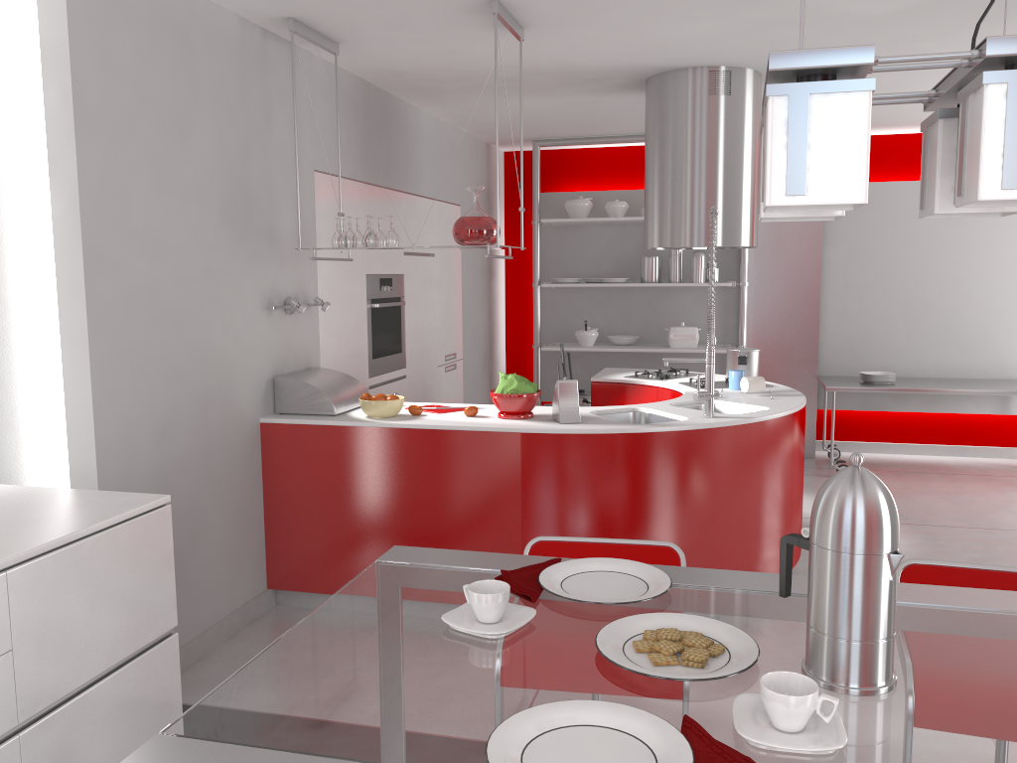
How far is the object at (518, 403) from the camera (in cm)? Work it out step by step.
Endpoints: (490, 396), (540, 395)
Real size ≈ 22.2 cm
Size in the image = √((540 − 490)² + (396 − 395)²) = 50 px
Focal length ≈ 880 px
Distance from the camera = focal length × real size ÷ size in the image = 880 × 22.2 ÷ 50 = 390.7 cm
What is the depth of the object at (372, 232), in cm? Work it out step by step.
Endpoints: (371, 220), (371, 248)
Real size ≈ 12.3 cm
Size in the image = 248 − 220 = 28 px
Distance from the camera = focal length × real size ÷ size in the image = 880 × 12.3 ÷ 28 = 386.6 cm
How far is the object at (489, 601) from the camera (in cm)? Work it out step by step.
Endpoints: (462, 588), (510, 588)
Real size ≈ 7.0 cm
Size in the image = 510 − 462 = 48 px
Distance from the camera = focal length × real size ÷ size in the image = 880 × 7.0 ÷ 48 = 128.3 cm
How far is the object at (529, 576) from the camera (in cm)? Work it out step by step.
Endpoints: (558, 558), (531, 602)
Real size ≈ 8.7 cm
Size in the image = √((558 − 531)² + (602 − 558)²) = 52 px
Distance from the camera = focal length × real size ÷ size in the image = 880 × 8.7 ÷ 52 = 147.2 cm
